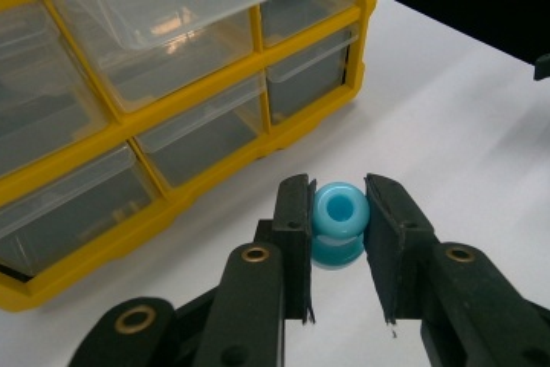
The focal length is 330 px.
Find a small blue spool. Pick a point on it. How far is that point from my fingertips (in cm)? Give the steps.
Where the fingertips would meet: at (331, 205), depth: about 11.4 cm
Small blue spool: at (341, 210), depth: about 9.8 cm
Forward = object depth - fingertip depth = 9.8 - 11.4 = -1.6 cm
Right of the fingertips: about 0.2 cm
Down from the fingertips: about 0.0 cm
Straight-line distance = sqrt(forward^2 + right^2 + down^2) = sqrt((-1.6)^2 + 0.2^2 + 0.0^2) = 1.6 cm
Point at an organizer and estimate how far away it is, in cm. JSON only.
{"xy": [144, 94], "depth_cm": 22.3}
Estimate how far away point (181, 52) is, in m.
0.224
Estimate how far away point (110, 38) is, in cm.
18.6
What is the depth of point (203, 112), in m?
0.259
